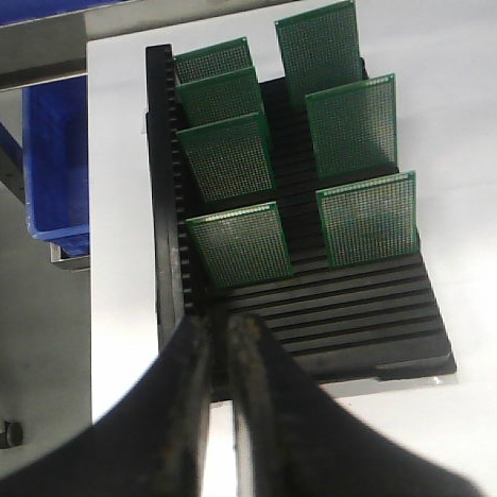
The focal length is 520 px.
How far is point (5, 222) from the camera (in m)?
1.362
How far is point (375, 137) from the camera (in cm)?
37.9
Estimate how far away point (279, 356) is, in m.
0.100
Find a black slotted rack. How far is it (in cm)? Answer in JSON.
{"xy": [343, 308], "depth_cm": 35.9}
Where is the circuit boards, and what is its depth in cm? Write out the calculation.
Location: (239, 244)
Endpoints: (202, 255), (285, 238)
Span in pixels = √((285 − 202)² + (255 − 238)²) = 85 px
Real span ≈ 5.8 cm
Distance = focal length × real span / span in pixels = 520 × 5.8 / 85 = 35.5 cm
